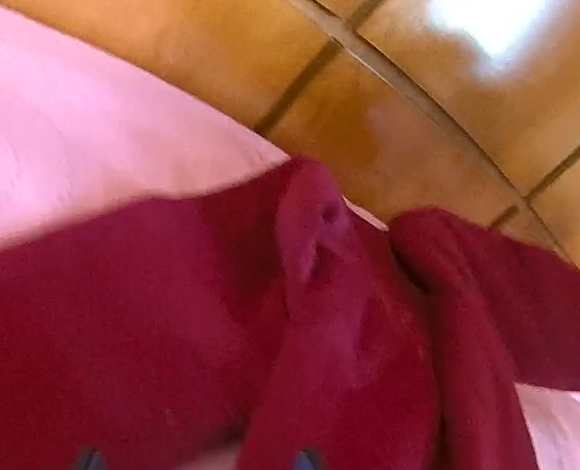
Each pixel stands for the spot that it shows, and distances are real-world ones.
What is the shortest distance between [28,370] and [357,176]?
528 mm

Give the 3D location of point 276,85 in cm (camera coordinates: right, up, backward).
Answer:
(-1.0, 17.1, -53.9)

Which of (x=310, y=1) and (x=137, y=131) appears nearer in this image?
(x=137, y=131)

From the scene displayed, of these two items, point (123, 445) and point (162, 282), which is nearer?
point (123, 445)

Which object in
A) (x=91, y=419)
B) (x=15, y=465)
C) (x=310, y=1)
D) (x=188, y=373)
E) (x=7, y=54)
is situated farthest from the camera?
(x=310, y=1)

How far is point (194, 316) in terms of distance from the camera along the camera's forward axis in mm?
219

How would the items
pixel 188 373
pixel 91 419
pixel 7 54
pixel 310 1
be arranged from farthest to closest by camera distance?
pixel 310 1, pixel 7 54, pixel 188 373, pixel 91 419

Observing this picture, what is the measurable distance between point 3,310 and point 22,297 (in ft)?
0.04

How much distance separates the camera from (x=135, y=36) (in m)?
0.47

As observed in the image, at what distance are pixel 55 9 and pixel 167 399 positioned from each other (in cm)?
43.7

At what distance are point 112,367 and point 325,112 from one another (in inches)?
18.10

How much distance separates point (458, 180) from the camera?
665 mm

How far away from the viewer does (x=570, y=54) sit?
569 millimetres

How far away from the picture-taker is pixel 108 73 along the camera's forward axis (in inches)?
15.22

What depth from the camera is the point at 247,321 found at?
0.24 meters

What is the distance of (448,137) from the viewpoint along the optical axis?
62.5 centimetres

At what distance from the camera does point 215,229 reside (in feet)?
0.91

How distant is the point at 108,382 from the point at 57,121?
18.3 centimetres

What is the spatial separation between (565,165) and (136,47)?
2.049ft

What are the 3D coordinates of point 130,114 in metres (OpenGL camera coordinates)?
(-0.116, 0.095, -0.348)

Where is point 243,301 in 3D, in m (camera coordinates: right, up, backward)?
(-0.024, -0.035, -0.250)

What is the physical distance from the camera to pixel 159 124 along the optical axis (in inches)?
14.49

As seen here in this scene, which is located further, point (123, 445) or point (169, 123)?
point (169, 123)
